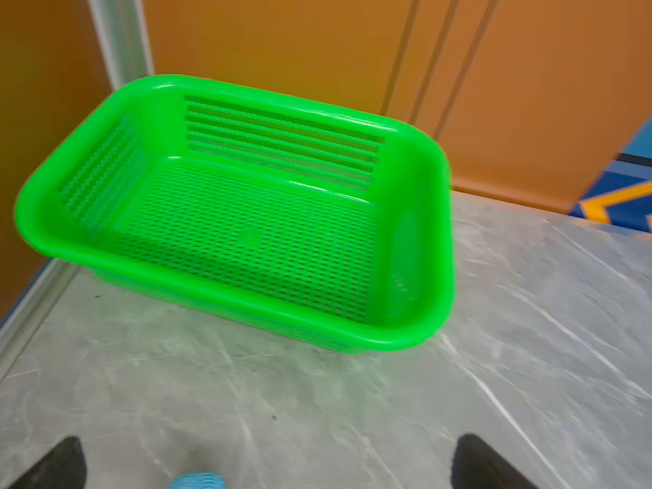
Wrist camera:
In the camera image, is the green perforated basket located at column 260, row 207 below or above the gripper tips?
above

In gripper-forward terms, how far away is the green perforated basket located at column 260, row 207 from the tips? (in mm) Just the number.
369

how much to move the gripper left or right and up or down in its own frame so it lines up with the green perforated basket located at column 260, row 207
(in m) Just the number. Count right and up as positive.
(-0.016, -0.085)

